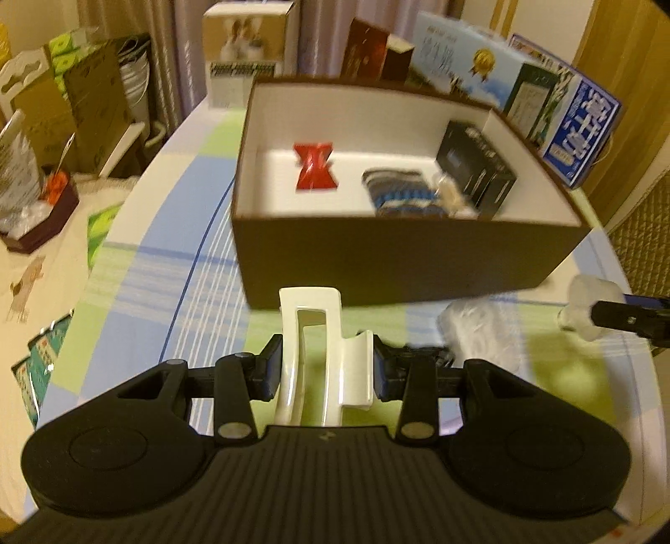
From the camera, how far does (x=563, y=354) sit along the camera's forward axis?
28.0 centimetres

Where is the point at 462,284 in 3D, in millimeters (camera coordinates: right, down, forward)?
(133, 19, 286)

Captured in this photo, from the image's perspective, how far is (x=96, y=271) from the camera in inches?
10.94

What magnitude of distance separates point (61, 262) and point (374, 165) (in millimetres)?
752

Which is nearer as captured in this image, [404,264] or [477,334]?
[404,264]

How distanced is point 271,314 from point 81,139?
0.941 meters

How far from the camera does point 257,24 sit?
14.04 inches

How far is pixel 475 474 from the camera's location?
4.3cm

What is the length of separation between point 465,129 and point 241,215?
34.6 centimetres

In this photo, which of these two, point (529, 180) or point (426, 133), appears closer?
point (529, 180)

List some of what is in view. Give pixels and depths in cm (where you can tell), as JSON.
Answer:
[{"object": "red wrapper", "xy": [315, 166], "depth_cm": 36.7}, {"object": "black carton", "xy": [475, 165], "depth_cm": 35.0}, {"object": "dark tray", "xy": [45, 226]}, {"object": "table", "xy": [168, 260], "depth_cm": 29.9}, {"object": "clear crinkled bag", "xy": [482, 331]}, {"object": "brown box", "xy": [377, 260], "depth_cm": 23.3}]

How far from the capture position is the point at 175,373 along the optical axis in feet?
0.274

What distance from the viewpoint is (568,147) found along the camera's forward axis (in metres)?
0.450

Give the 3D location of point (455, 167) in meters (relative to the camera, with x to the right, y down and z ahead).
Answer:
(0.180, -0.137, 0.396)

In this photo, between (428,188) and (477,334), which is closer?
(477,334)

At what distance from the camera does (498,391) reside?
79 mm

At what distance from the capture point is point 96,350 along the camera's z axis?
0.229 m

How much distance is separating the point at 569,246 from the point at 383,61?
37.1 centimetres
